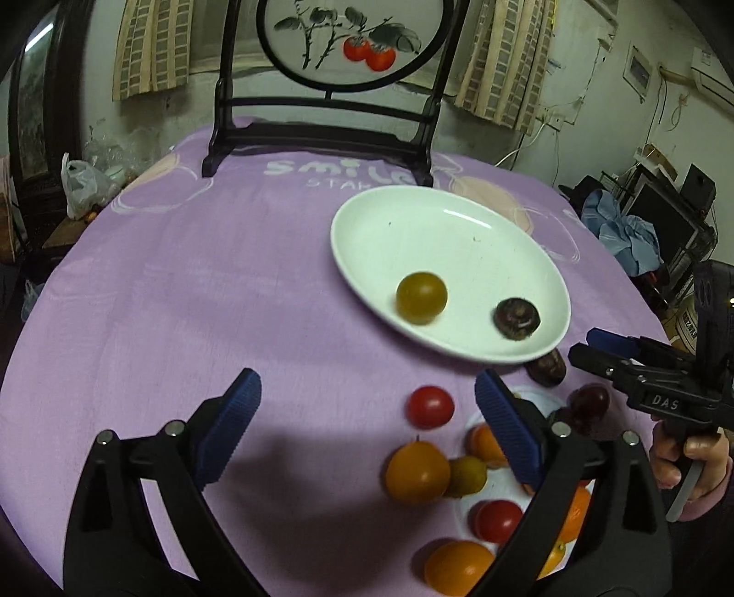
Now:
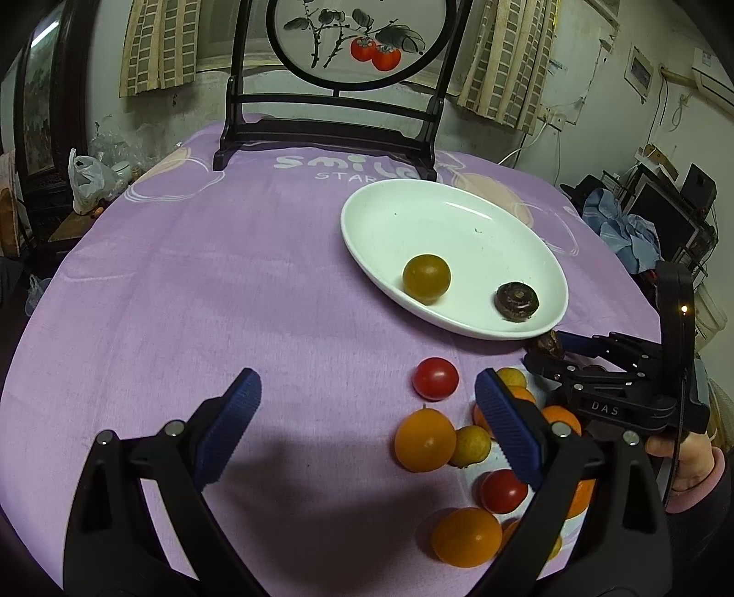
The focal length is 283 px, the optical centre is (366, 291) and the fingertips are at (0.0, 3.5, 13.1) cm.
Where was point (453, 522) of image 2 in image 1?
[446, 555]
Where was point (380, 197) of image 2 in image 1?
[374, 206]
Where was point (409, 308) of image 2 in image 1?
[402, 332]
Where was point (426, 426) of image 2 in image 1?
[418, 462]
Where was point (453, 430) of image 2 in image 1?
[447, 462]
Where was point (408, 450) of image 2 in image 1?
[400, 485]
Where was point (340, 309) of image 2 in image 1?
[330, 331]
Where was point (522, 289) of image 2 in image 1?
[522, 305]
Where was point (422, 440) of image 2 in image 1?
[414, 475]
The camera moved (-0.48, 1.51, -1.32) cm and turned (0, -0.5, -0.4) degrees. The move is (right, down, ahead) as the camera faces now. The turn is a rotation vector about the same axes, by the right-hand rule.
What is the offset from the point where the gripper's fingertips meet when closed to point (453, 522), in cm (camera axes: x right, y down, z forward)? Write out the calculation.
Match in image 1: (446, 555)
Lens distortion: too large to triangulate
Depth ≈ 10.4 cm
Right of the camera ≈ 4.5 cm
Down from the camera ≈ 11.8 cm
From the fingertips = (right, down, depth) - fingertips = (4.5, 11.8, 10.4) - (0.0, 3.5, 13.1) = (4.5, 8.3, -2.7) cm
Between the fingers? no
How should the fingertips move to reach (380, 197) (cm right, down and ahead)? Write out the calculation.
Match in image 1: (374, 206)
Lens distortion: small
With the camera's turn undone = (374, 206) rotated by (0, 0.5, 0.4) degrees = (377, 206)
Disparity in y = 206 - 197 = 9 px, too small to triangulate
Depth ≈ 32.7 cm
Right of the camera ≈ 1.7 cm
Down from the camera ≈ -11.3 cm
From the fingertips = (right, down, depth) - fingertips = (1.7, -11.3, 32.7) - (0.0, 3.5, 13.1) = (1.7, -14.8, 19.6) cm
Between the fingers? no
